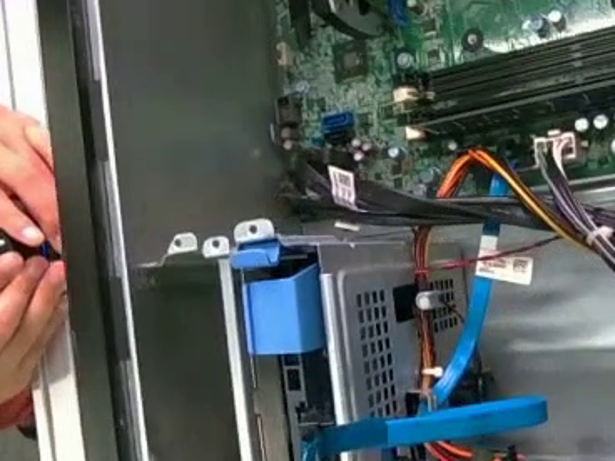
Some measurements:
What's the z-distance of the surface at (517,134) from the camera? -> The surface at (517,134) has a depth from the camera of 32.0 centimeters.
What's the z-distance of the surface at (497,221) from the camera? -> The surface at (497,221) has a depth from the camera of 27.9 centimeters.
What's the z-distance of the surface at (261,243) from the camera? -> The surface at (261,243) has a depth from the camera of 24.1 centimeters.
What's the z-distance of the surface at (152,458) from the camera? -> The surface at (152,458) has a depth from the camera of 27.4 centimeters.
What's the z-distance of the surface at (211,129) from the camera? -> The surface at (211,129) has a depth from the camera of 33.9 centimeters.
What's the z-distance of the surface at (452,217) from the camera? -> The surface at (452,217) has a depth from the camera of 28.6 centimeters.
